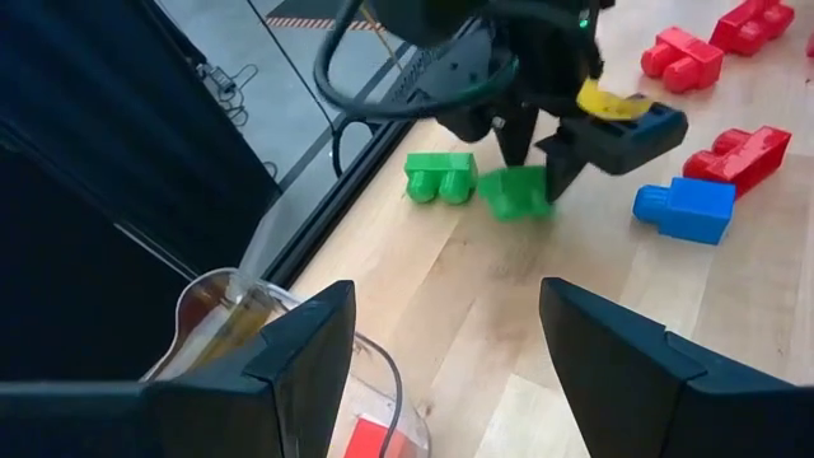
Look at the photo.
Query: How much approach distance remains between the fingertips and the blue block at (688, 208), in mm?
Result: 177 millimetres.
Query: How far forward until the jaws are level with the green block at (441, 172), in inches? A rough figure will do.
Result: 11 inches.
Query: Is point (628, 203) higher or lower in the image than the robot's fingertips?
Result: Higher.
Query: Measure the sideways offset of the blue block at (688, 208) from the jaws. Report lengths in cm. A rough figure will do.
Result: 18 centimetres to the right.
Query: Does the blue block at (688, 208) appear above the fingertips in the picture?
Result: Yes.
